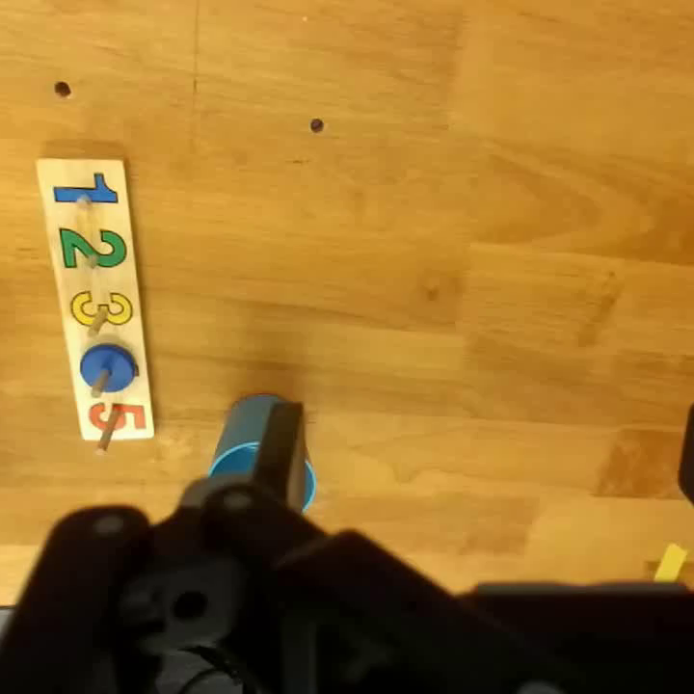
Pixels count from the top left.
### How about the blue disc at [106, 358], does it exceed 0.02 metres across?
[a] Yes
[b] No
[a]

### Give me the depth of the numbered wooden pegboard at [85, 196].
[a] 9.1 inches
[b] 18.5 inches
[b]

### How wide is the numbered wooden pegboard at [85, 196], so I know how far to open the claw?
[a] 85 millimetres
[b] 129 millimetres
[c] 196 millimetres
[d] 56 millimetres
[d]

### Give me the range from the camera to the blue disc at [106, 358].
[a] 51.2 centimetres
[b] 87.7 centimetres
[a]

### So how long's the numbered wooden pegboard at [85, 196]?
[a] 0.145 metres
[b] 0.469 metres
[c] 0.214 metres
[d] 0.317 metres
[c]

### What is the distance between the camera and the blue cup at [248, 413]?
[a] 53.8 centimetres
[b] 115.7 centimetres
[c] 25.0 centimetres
[a]

